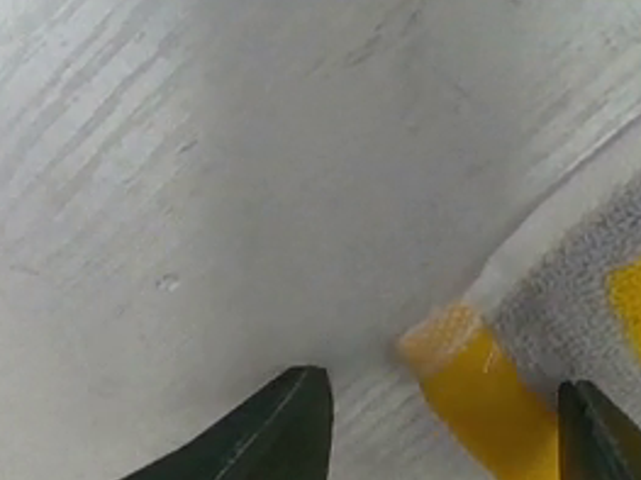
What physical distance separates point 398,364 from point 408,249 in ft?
0.065

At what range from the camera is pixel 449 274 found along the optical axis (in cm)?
14.5

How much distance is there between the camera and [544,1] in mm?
128

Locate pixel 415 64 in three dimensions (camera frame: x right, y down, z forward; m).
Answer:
(0.013, -0.024, 0.133)

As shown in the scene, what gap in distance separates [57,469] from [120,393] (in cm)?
1.8

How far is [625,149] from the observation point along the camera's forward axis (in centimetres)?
13.6

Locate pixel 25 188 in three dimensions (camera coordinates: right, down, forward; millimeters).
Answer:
(-41, -7, 143)

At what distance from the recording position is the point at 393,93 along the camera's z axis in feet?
0.442

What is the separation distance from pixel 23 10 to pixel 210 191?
0.033m

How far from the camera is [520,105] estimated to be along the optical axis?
0.440 feet

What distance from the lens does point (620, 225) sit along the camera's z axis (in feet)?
0.459

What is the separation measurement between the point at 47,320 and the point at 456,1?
77mm

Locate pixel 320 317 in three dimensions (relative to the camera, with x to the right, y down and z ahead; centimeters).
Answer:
(0.0, 1.2, 14.9)

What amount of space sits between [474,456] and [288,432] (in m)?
0.048

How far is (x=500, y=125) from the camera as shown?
5.33 inches

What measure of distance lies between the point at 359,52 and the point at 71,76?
39mm

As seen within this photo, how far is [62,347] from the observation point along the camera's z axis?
15.3cm

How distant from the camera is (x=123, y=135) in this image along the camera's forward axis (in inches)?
5.48
